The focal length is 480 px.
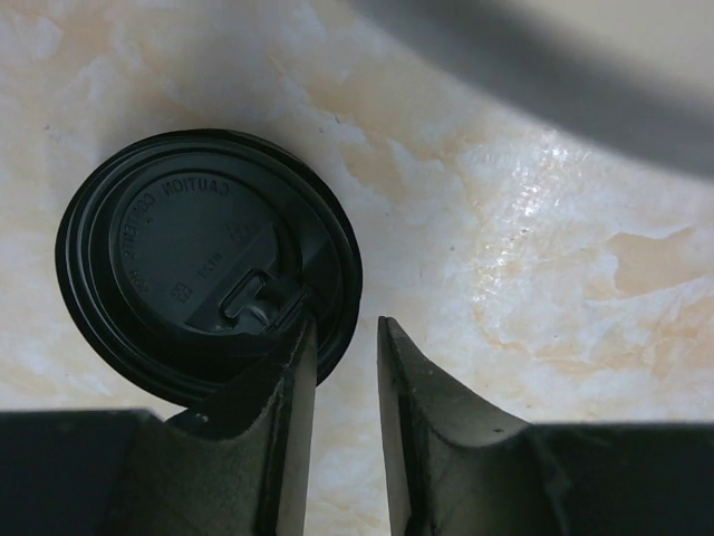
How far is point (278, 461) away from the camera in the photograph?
79mm

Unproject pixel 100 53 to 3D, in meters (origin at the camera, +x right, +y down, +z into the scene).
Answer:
(-0.079, -0.066, 0.146)

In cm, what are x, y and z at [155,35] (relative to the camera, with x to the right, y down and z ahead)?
(-6.1, -7.1, 14.4)

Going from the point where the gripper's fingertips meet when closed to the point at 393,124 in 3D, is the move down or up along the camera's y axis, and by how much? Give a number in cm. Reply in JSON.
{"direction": "up", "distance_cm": 6.7}

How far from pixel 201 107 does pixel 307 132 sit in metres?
0.035

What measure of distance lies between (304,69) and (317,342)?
8.7 centimetres

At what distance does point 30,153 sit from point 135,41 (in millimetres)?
55

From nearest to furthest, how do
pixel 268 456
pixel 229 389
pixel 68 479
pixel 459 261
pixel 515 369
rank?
1. pixel 68 479
2. pixel 268 456
3. pixel 229 389
4. pixel 459 261
5. pixel 515 369

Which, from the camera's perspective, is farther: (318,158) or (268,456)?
(318,158)

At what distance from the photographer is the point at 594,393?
219mm

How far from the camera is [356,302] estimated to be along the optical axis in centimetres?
15.5

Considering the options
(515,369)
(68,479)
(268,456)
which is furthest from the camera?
(515,369)

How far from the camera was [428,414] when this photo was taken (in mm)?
77

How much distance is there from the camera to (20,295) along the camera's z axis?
0.188 meters

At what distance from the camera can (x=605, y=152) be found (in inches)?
6.49

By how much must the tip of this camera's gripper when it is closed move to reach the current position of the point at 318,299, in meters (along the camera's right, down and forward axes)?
(-0.009, -0.009, 0.008)

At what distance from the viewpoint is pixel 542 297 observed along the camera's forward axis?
0.193 metres

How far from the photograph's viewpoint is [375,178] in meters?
0.168

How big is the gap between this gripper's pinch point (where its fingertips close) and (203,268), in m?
0.051

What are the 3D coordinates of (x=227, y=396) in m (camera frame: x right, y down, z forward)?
(-0.023, 0.023, 0.086)

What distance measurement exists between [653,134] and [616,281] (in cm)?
5.7

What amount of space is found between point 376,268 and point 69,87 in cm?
12.0

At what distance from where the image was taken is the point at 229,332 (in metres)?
0.163

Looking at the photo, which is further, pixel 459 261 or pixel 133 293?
pixel 459 261

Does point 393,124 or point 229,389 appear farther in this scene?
point 393,124

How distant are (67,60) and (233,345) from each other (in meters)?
0.105

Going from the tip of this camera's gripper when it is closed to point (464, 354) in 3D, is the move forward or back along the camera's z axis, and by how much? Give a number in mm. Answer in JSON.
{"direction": "forward", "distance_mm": 57}
